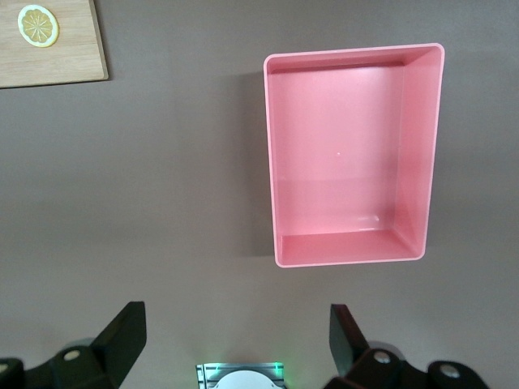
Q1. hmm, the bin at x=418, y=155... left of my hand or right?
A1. Right

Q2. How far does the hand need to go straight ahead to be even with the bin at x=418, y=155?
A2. 33.7 cm

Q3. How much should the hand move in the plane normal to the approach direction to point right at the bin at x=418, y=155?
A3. 26.0 cm to the right and 8.5 cm up

